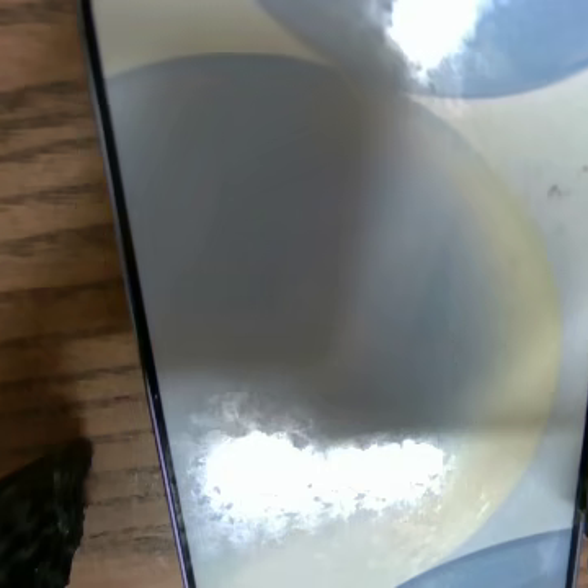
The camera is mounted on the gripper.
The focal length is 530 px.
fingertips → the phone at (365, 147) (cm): 5.9
